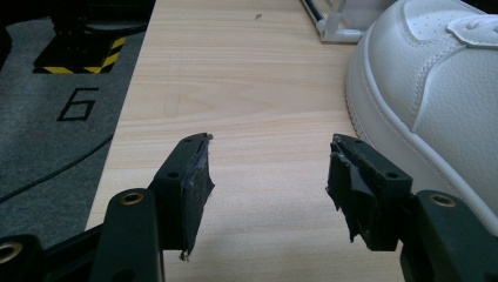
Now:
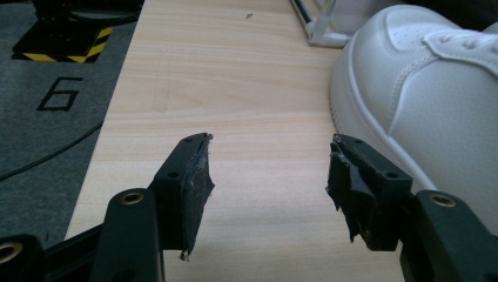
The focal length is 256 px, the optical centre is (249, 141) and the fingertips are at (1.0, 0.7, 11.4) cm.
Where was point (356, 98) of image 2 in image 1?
[375, 94]
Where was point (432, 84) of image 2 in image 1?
[461, 74]
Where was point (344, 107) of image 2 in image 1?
[362, 104]
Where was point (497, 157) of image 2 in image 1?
out of view
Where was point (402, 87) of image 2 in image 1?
[426, 80]
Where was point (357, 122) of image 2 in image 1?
[377, 120]
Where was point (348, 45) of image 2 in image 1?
[362, 40]
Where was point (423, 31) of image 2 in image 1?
[446, 19]
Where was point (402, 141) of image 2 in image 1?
[428, 138]
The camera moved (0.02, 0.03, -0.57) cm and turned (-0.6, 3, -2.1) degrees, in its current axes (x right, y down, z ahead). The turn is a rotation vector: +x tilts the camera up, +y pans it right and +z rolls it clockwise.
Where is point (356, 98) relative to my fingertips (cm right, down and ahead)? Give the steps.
Same point in image 1: (375, 94)
Lens distortion: small
With the camera's turn undone = (375, 94) rotated by (0.6, -3, 2.1) degrees = (361, 97)
Shift in x = 361 − 356 = 5 px, too small to triangulate
Estimated depth ≈ 16.2 cm
Right of the camera = (x − centre x) × depth ÷ focal length = (356 − 249) × 16.2 ÷ 256 = 6.8 cm
Down from the camera = (y − centre y) × depth ÷ focal length = (98 − 141) × 16.2 ÷ 256 = -2.7 cm
Offset = (right, down, depth) − fingertips = (6.8, -2.7, 16.2) − (1.0, 0.7, 11.4) = (5.8, -3.4, 4.8) cm
Between the fingers? no
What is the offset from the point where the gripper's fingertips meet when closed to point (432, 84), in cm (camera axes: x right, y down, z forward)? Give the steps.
Same point in image 1: (461, 74)
Lens distortion: small, but the shift is too small to rely on once the turn is undone
Estimated depth ≈ 12.6 cm
Right of the camera ≈ 9.2 cm
Down from the camera ≈ -2.8 cm
Offset = (right, down, depth) − fingertips = (9.2, -2.8, 12.6) − (1.0, 0.7, 11.4) = (8.2, -3.5, 1.2) cm
Between the fingers? no
